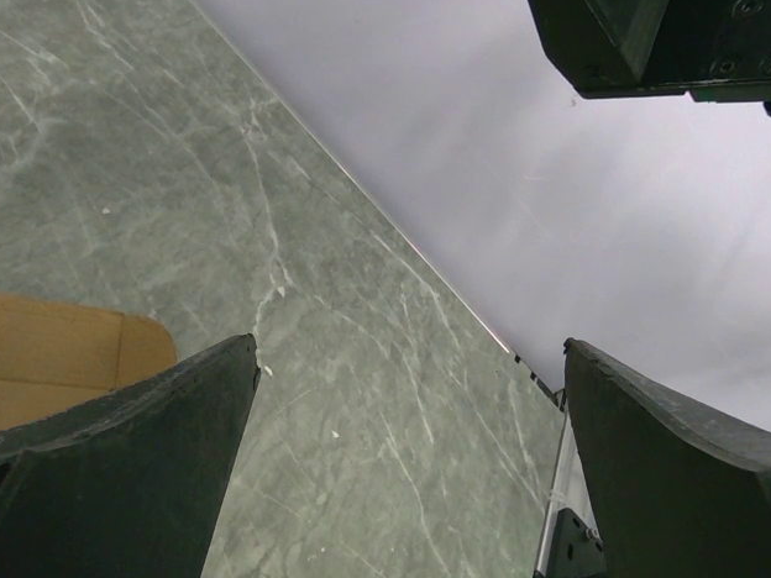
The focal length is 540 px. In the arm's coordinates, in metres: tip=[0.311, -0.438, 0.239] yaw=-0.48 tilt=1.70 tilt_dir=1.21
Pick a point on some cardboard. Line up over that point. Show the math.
Cardboard: at (14, 356)
Spot straight below the gripper: (127, 573)
Offset right in the picture ≈ -0.097 m
Offset up in the picture ≈ 0.080 m
Picture right, in the arm's axes = (cos(yaw), sin(yaw)) = (cos(-0.48), sin(-0.48)) = (0.887, -0.462)
Picture up, in the arm's axes = (-sin(yaw), cos(yaw)) = (0.462, 0.887)
Move = offset right * picture right + offset up * picture up = -0.097 * (0.887, -0.462) + 0.080 * (0.462, 0.887) = (-0.049, 0.116) m
New position = tip + move = (0.311, -0.438) + (-0.049, 0.116) = (0.262, -0.322) m
Length of the move = sqrt((-0.049)^2 + 0.116^2) = 0.126 m
Lined up before moving (within 0.02 m)? 0.126 >= 0.02, so no
